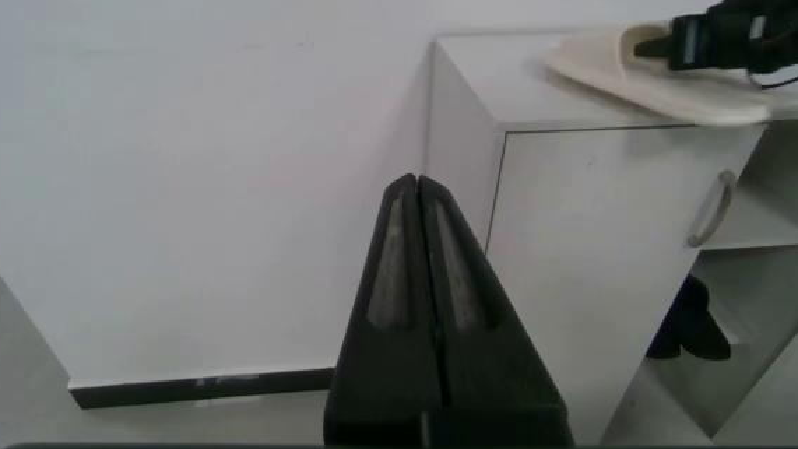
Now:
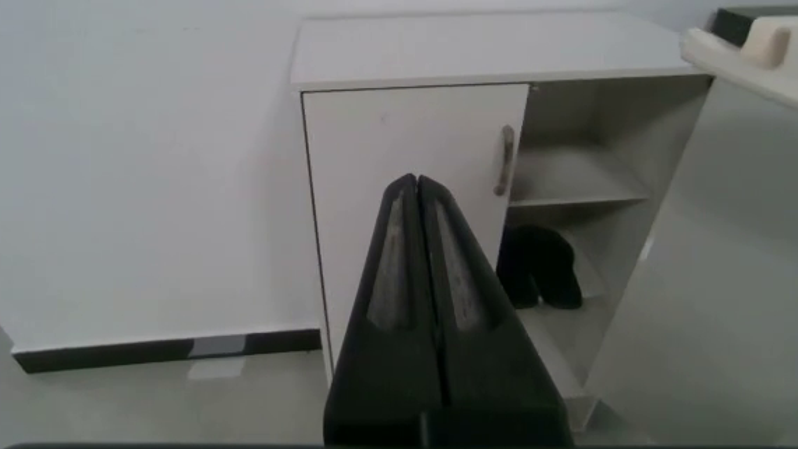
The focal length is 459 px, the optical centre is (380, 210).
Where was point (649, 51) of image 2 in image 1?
out of view
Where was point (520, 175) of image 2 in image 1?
hidden
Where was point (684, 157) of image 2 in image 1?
out of view
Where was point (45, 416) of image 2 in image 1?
out of view
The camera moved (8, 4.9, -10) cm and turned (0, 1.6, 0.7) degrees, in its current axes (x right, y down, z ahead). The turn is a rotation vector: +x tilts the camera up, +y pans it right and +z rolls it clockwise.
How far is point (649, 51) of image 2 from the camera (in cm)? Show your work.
In image 1: out of view, so can't triangulate
Estimated depth ≈ 49.7 cm
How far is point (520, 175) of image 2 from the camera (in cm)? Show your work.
In image 1: hidden, so can't triangulate
Estimated depth ≈ 63.2 cm
